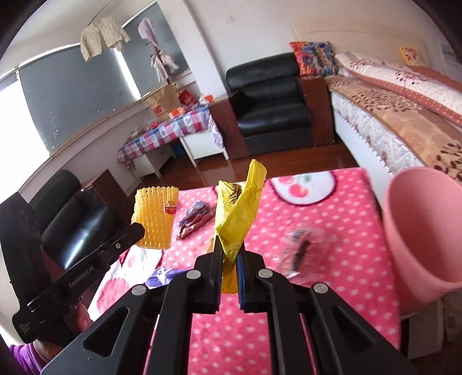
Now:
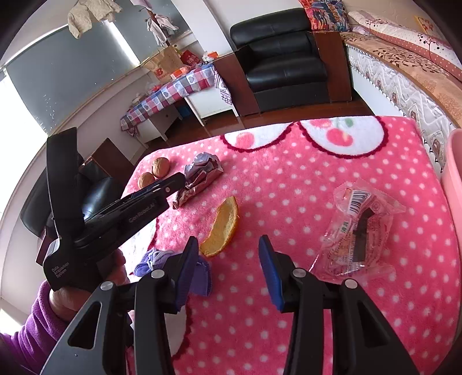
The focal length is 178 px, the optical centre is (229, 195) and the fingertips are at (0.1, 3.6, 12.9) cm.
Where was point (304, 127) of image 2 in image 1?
[273, 184]
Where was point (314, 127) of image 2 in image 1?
[280, 184]
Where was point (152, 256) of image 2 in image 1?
[161, 271]
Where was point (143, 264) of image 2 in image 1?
[153, 277]
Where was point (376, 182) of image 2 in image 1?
[320, 222]
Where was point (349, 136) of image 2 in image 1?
[306, 190]
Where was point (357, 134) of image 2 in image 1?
[312, 188]
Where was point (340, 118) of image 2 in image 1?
[300, 176]
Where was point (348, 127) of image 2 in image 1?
[305, 183]
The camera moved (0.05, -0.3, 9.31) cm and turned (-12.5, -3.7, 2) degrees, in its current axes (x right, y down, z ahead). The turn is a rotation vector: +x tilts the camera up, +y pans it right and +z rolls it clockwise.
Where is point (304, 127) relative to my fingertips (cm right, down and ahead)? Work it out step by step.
Match in image 1: (273, 184)
Lens distortion: too large to triangulate
Depth by eye ~ 20.8 cm
Right of the camera ~ 9.9 cm
Down from the camera ~ -8.9 cm
Offset = (right, down, depth) - fingertips = (9.9, -8.9, 20.8) - (0.1, 3.6, 12.9) = (9.8, -12.5, 7.9) cm
Between the fingers? no
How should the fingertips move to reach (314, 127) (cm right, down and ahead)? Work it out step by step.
Match in image 1: (280, 184)
Lens distortion: too large to triangulate
Depth by eye ~ 20.1 cm
Right of the camera ~ 11.0 cm
Down from the camera ~ -8.9 cm
Offset = (right, down, depth) - fingertips = (11.0, -8.9, 20.1) - (0.1, 3.6, 12.9) = (10.9, -12.5, 7.2) cm
Between the fingers? no
